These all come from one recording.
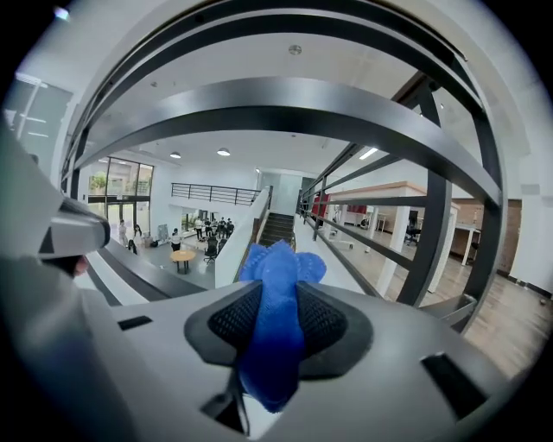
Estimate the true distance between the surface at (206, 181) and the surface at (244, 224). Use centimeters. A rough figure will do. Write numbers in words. Four hundred eighty-three centimetres
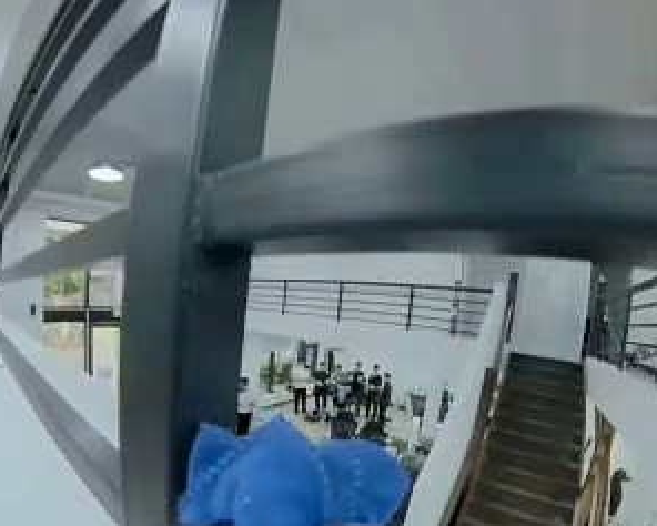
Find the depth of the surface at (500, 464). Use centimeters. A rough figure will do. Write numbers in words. Three hundred twenty-two centimetres
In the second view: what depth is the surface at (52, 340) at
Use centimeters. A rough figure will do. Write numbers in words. Four hundred seventy-eight centimetres
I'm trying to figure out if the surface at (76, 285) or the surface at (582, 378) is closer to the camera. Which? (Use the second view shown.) The surface at (582, 378)
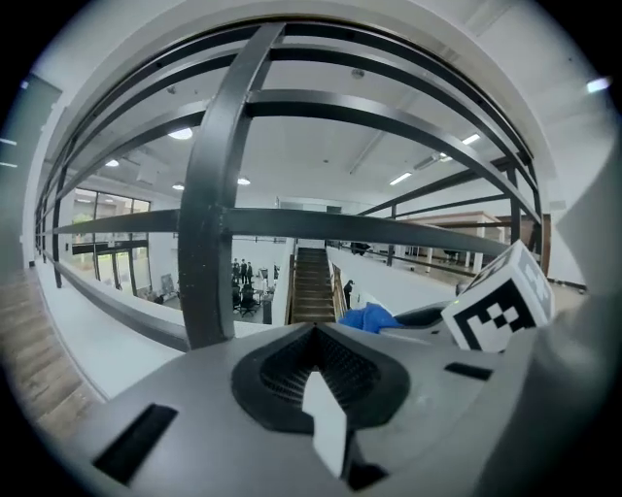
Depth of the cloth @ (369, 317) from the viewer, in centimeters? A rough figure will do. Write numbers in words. Nineteen centimetres
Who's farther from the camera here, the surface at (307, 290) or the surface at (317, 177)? The surface at (317, 177)
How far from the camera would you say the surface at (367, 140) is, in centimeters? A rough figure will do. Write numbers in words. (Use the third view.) Three hundred fifty-six centimetres
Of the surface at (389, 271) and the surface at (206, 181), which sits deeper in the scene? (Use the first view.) The surface at (206, 181)
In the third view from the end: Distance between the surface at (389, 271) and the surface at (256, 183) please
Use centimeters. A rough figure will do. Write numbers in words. Six hundred sixty-eight centimetres
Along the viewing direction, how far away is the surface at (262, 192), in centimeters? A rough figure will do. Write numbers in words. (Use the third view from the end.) Four hundred seventy-five centimetres
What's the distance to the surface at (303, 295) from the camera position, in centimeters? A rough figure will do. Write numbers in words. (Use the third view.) Four hundred twenty centimetres
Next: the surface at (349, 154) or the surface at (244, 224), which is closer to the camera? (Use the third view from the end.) The surface at (349, 154)
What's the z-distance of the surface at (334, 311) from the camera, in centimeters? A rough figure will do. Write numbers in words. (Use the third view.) Three hundred eighty-eight centimetres
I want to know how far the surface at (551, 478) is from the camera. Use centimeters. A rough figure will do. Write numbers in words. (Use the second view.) Two hundred ninety centimetres
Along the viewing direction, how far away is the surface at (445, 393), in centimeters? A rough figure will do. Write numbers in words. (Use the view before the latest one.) Five hundred thirty-two centimetres
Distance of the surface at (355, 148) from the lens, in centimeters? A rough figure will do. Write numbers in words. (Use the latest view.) Four hundred five centimetres
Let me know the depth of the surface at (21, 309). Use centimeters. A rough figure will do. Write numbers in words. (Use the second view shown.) Four hundred twenty-three centimetres
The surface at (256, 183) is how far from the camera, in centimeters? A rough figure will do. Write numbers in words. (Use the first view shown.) Six hundred sixty-five centimetres
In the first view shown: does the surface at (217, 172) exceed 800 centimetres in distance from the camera No
